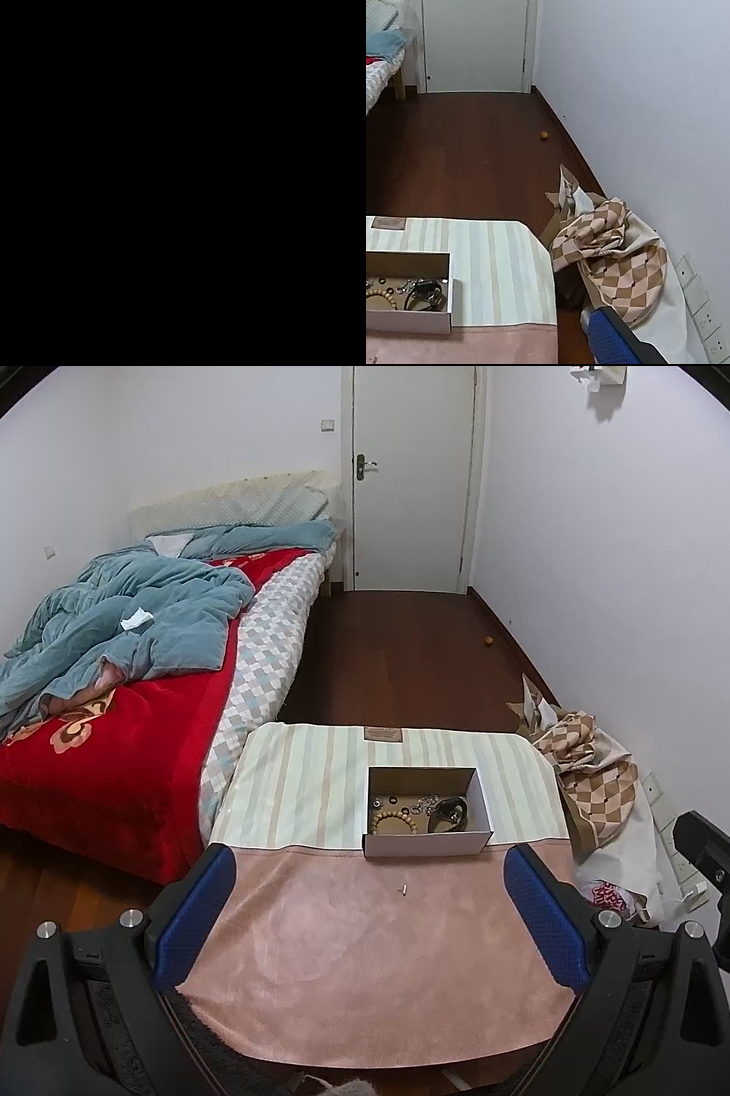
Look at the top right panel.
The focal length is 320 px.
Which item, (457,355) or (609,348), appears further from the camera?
(457,355)

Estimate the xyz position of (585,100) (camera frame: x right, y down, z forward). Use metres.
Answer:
(0.219, -0.435, 1.675)

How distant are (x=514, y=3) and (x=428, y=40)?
728 mm

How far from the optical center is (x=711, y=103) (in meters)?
0.802

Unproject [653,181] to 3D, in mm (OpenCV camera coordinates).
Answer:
(388, -10, 1112)

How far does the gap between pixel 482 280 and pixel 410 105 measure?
6.599 ft

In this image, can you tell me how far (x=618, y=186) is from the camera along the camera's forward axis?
137.3 cm

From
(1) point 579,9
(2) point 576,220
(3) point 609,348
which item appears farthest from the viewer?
(1) point 579,9

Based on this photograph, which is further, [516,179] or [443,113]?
[443,113]

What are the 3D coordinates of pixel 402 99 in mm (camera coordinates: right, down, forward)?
(-1112, -688, 2266)

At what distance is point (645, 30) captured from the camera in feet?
3.472

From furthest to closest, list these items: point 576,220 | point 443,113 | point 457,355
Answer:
point 443,113, point 576,220, point 457,355

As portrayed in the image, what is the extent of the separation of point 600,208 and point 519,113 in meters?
1.452

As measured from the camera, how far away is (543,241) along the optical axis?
115.0cm

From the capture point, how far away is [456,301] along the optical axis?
19.91 inches

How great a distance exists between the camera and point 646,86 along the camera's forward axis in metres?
1.113

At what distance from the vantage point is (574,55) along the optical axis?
5.725ft

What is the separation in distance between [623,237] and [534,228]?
46.8 centimetres

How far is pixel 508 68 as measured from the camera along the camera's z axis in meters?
2.485

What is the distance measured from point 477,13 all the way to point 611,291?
7.023 feet

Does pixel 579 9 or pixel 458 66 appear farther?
pixel 458 66

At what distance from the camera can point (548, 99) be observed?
2300 millimetres

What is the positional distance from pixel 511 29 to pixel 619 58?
1.327 meters
